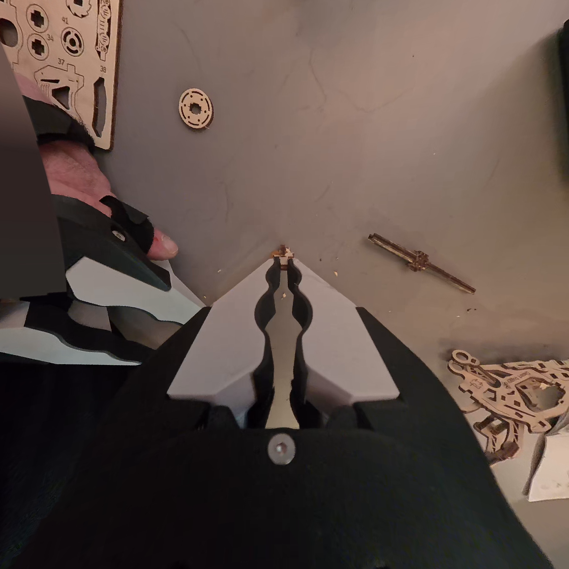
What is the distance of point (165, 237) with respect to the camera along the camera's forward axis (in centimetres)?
14.1

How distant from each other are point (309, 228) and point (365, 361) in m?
0.119

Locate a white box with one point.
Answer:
(548, 477)

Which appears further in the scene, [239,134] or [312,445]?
[239,134]

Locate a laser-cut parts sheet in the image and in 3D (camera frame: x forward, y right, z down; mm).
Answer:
(77,61), at (144, -125, -134)

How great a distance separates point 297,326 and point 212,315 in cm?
11.9

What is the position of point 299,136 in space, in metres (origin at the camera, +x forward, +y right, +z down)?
(0.155, 0.010, -0.096)

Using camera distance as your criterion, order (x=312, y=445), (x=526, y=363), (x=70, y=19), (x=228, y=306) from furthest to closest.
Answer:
1. (x=526, y=363)
2. (x=70, y=19)
3. (x=228, y=306)
4. (x=312, y=445)

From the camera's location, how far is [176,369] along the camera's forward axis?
7.0cm

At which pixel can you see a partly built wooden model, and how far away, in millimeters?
[508,391], 176 millimeters

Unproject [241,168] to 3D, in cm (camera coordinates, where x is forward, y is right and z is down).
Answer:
(16.2, -2.9, -7.9)

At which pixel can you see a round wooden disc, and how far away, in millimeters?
[196,109], 152 millimeters

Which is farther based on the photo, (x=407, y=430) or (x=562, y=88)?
(x=562, y=88)

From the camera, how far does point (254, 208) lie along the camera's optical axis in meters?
0.170

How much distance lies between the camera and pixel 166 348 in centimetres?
7.6

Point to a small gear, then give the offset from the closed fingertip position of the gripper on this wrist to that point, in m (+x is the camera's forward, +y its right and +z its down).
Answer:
(420, 263), offset (0.013, 0.094, 0.000)

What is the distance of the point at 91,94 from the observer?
149 mm

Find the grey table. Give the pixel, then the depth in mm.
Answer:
(369, 154), 156 mm

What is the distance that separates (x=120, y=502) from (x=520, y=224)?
0.795ft

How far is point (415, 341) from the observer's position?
0.199 m

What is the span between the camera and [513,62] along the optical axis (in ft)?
0.450

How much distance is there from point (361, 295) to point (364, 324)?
0.349 ft

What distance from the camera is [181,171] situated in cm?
16.4
